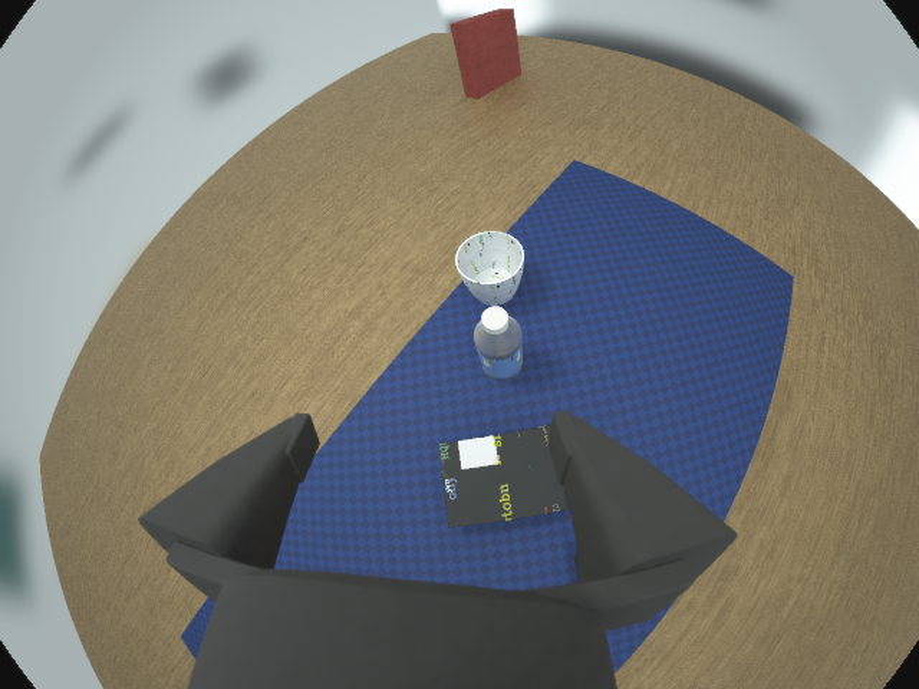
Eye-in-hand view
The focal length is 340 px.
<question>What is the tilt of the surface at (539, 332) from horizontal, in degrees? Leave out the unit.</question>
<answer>0</answer>
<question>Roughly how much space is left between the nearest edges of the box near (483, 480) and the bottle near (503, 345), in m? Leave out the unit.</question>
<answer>0.08</answer>
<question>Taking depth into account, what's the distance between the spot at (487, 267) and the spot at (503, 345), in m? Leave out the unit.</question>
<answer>0.22</answer>
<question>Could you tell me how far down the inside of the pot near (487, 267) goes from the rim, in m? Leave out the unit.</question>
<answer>0.08</answer>
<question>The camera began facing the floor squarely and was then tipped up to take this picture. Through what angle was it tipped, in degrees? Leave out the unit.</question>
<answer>27</answer>
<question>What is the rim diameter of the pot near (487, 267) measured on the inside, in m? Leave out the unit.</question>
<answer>0.10</answer>
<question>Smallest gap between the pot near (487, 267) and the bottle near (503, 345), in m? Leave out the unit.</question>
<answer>0.06</answer>
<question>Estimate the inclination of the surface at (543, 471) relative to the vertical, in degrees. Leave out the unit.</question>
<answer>90</answer>
